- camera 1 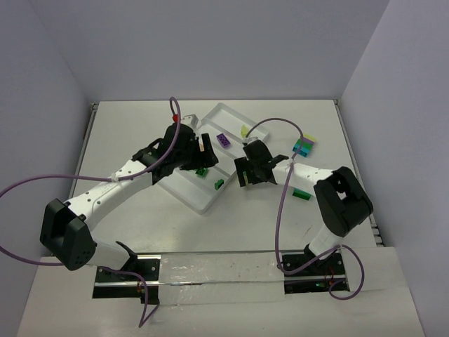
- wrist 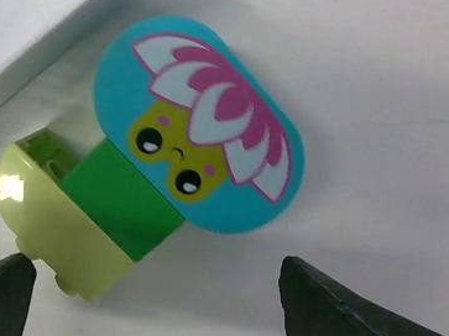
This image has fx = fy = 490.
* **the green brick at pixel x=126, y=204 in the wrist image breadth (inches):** 0.7
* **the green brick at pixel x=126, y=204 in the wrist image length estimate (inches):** 1.2
